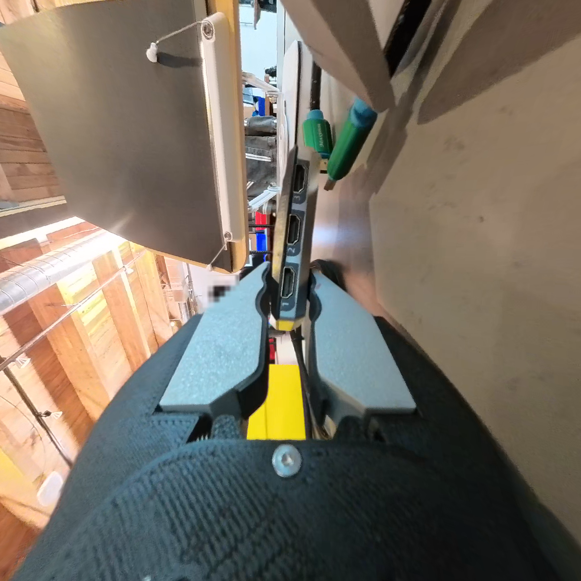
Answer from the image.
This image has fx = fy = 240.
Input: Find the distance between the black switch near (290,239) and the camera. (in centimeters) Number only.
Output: 12.0
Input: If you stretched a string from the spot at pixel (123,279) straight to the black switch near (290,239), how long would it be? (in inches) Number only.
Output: 190.9
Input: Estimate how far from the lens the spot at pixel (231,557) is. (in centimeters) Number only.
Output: 3.8
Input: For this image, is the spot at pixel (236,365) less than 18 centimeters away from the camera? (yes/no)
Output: Yes.
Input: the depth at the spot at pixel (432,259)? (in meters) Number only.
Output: 0.076
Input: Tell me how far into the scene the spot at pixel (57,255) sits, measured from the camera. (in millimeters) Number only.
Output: 2339
